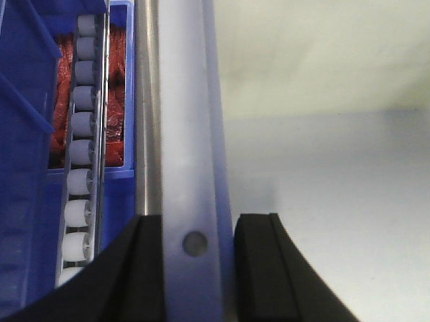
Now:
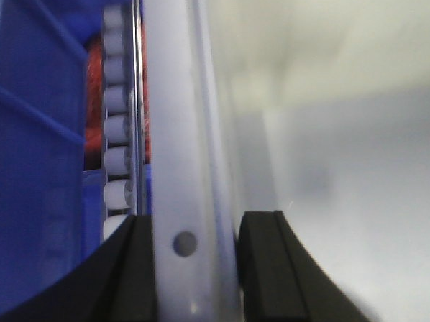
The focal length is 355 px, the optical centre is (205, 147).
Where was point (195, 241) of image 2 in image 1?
moved
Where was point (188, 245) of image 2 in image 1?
moved
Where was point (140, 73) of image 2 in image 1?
[106, 79]
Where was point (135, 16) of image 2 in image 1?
[106, 28]
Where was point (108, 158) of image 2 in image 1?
[73, 148]
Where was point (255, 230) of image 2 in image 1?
on the gripper
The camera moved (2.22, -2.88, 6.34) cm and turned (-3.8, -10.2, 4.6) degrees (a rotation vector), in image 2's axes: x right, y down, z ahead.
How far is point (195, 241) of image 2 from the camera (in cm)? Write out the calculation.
Match in image 1: it moved, so can't triangulate
Depth by eye ≈ 8.6 cm
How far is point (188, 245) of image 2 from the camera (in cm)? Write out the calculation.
Match in image 1: it moved, so can't triangulate
Depth by eye ≈ 8.5 cm
